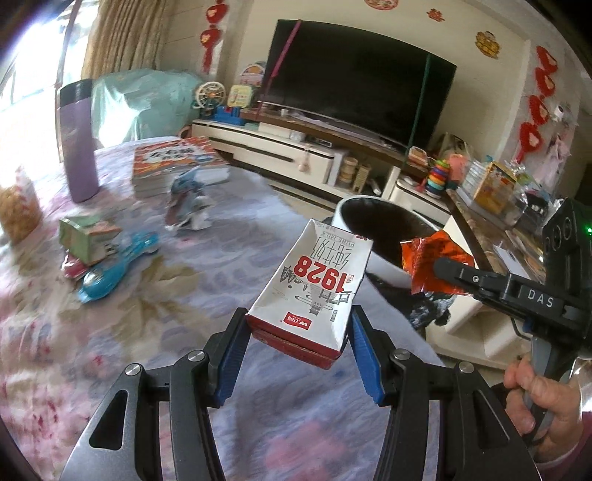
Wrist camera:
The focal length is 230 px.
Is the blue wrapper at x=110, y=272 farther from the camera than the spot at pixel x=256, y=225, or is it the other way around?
The spot at pixel x=256, y=225
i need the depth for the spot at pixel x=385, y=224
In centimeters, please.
Around 38.7 centimeters
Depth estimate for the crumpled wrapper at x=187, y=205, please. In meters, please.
Around 0.236 meters
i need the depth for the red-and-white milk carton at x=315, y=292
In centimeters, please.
Around 11.8 centimeters
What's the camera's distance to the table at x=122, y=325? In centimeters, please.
Around 14.1 centimeters
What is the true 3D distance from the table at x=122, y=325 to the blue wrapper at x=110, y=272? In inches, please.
Around 2.1 inches
